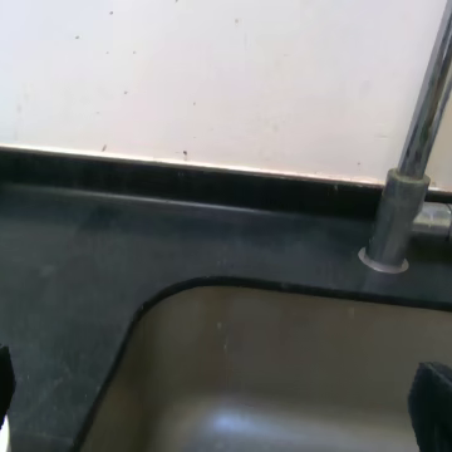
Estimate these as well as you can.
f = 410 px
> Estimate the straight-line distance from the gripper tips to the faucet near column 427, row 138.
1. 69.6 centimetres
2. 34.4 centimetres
2. 34.4 centimetres
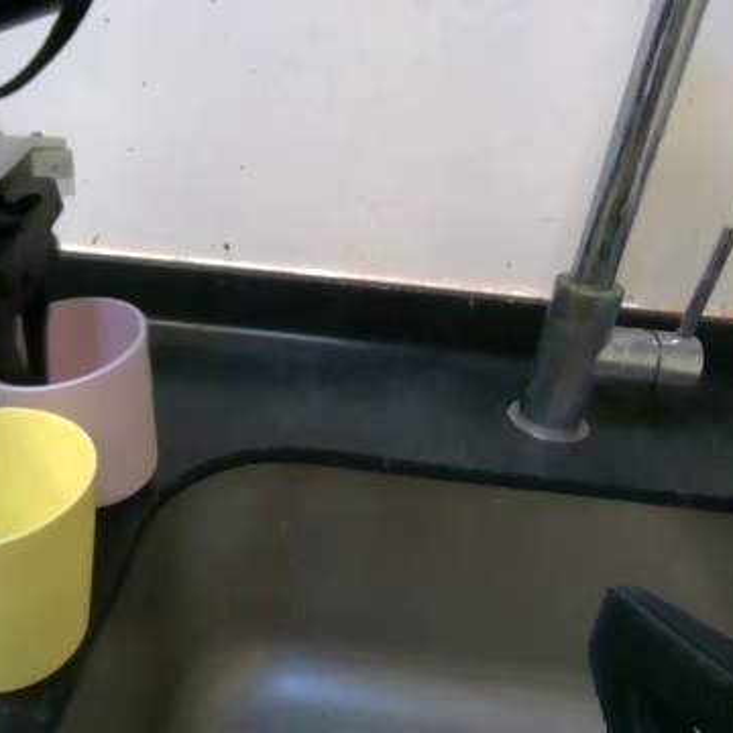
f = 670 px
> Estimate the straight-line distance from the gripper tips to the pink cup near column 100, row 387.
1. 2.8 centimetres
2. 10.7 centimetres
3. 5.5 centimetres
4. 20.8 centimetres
4. 20.8 centimetres
